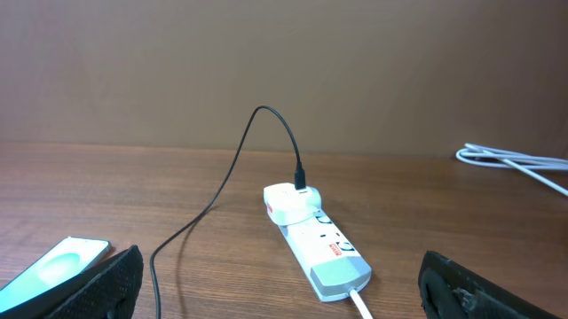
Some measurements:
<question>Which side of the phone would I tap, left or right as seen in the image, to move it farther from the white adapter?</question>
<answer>right</answer>
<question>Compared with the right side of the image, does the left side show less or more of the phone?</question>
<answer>more</answer>
